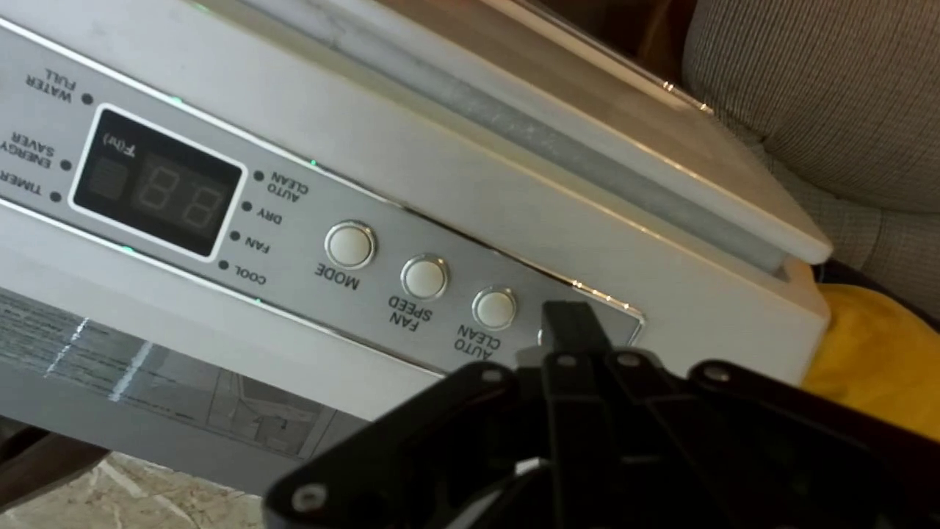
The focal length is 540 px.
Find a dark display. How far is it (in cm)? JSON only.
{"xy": [158, 184], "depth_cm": 15.9}
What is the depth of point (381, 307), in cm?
17.7
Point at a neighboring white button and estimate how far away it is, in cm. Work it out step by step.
Position in the image: (424, 277)
Opposite edges: (402, 280), (448, 276)
Apparent span = sqrt((448 - 402)^2 + (280 - 276)^2) = 46 px
Real span: about 1.5 cm
Depth = focal length * real span / apparent span = 540 * 1.5 / 46 = 17.6 cm
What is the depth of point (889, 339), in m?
0.34
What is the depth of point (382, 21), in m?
0.15
